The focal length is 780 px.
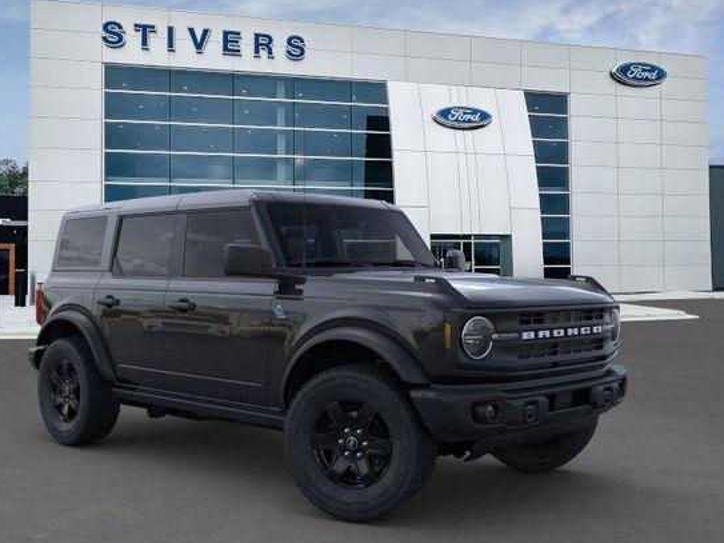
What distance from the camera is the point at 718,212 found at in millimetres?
41156

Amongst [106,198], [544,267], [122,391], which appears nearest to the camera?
[122,391]

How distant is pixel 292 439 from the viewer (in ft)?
15.2

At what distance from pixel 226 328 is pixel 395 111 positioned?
28.6 meters

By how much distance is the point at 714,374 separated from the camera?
36.3 ft

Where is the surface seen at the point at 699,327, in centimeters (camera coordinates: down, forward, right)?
(136, 1917, 821)

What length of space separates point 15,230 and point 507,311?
37.5 meters

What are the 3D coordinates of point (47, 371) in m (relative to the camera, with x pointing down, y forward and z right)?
(0.86, 6.57, -2.70)

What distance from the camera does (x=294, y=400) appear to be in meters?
4.67

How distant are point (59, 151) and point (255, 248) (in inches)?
1065

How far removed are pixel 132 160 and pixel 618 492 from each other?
90.8 ft

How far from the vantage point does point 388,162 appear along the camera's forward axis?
32.8m

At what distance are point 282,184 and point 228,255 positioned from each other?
27438mm

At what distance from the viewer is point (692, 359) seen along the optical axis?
1273 centimetres

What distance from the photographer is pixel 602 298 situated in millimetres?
5149

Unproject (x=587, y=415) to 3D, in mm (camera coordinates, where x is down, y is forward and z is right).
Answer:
(875, 4757, 1367)

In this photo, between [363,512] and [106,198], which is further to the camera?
[106,198]

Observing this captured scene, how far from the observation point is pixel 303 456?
4601 mm

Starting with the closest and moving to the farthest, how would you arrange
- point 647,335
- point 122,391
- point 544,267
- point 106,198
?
point 122,391 → point 647,335 → point 106,198 → point 544,267

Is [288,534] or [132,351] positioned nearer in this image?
[288,534]

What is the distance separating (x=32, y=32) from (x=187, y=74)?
5.90 meters

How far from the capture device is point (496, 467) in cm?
587
